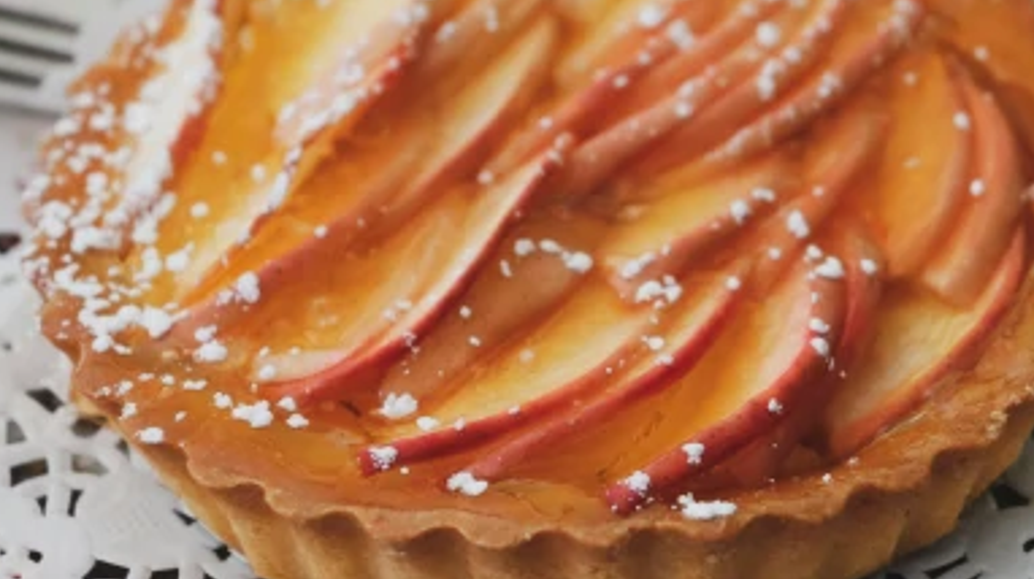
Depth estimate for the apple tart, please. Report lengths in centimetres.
35.2 cm
